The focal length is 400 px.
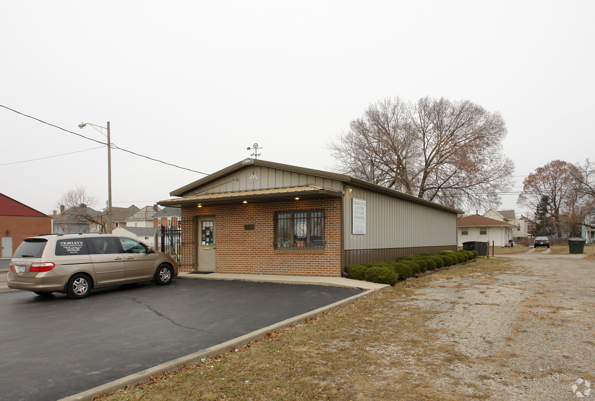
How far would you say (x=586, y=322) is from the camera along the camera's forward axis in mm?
6695

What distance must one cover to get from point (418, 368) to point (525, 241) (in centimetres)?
5872

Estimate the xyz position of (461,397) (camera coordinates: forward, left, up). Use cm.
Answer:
(382, -158, -190)

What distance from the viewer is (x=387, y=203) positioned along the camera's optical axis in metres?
15.5

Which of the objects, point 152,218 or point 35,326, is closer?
point 35,326

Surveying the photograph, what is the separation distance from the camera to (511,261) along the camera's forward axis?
77.5 ft

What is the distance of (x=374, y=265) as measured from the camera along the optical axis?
41.3ft

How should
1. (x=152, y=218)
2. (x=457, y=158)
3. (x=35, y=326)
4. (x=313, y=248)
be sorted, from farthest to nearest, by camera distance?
(x=152, y=218)
(x=457, y=158)
(x=313, y=248)
(x=35, y=326)

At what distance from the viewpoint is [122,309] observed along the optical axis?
8.14 metres

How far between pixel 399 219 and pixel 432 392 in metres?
13.0

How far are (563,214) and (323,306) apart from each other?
192 ft

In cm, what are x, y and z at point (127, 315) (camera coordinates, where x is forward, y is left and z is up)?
(753, 324, -219)

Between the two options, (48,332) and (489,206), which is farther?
(489,206)

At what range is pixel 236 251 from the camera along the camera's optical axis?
1410 cm

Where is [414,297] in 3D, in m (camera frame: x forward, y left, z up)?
(9.72, -2.87, -2.38)

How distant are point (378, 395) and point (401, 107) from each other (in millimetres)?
32008

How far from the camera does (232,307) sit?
322 inches

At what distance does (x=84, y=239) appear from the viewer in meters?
9.89

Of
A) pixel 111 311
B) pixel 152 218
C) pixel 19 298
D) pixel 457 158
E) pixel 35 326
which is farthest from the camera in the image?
pixel 152 218

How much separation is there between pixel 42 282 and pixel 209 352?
5807mm

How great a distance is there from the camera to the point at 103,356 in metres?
5.07

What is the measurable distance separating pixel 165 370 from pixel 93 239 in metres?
6.66

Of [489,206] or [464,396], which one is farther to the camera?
[489,206]
